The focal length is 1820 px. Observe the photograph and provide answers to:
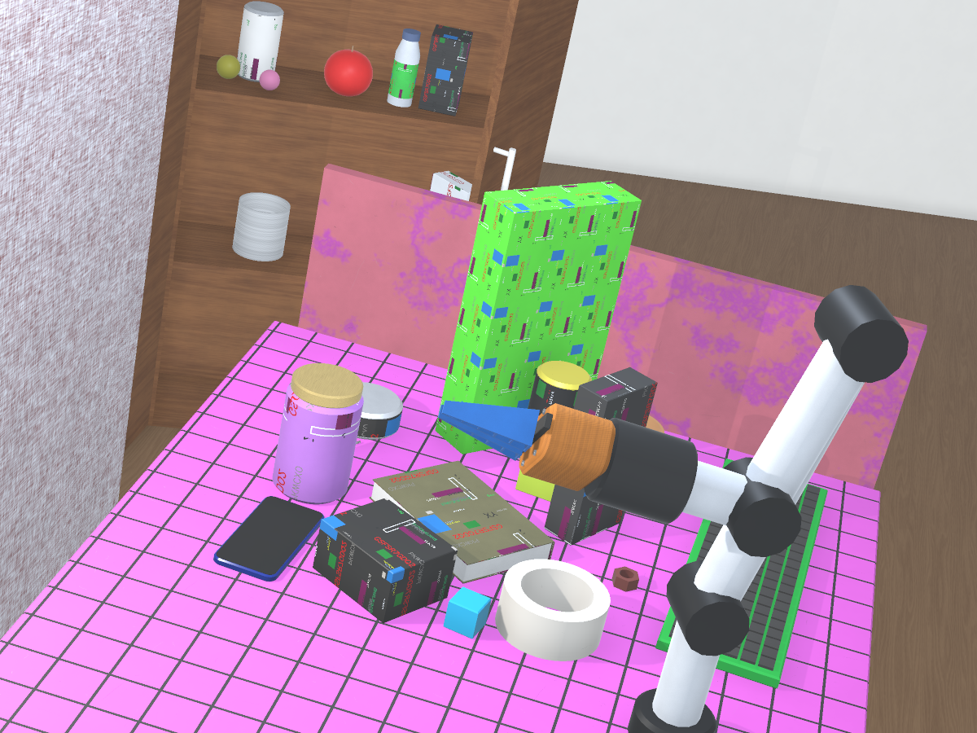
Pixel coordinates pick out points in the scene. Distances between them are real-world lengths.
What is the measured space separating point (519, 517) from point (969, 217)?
3466 millimetres

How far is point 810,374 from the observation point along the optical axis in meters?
1.557

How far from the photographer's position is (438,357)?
253.9 centimetres

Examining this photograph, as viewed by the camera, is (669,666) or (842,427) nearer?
(669,666)

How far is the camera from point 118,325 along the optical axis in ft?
7.723

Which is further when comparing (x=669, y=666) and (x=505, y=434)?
(x=669, y=666)

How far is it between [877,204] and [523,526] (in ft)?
10.940

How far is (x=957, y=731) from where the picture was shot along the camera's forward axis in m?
2.913

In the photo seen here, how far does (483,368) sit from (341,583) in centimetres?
36.3

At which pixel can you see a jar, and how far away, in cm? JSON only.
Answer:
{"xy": [318, 433], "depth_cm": 194.9}

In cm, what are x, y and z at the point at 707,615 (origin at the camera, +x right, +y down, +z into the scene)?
(19.7, 22.4, 163.9)

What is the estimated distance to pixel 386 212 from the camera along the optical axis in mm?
2468

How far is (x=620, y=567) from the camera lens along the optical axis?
6.580ft

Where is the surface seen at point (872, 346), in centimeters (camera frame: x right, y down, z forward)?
(32.3, -1.7, 153.2)

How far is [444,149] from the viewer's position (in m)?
3.287

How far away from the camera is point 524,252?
6.756 ft

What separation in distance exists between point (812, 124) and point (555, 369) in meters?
3.006

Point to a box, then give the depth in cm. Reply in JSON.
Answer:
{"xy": [536, 291], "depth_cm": 210.2}

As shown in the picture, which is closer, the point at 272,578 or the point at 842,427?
the point at 272,578
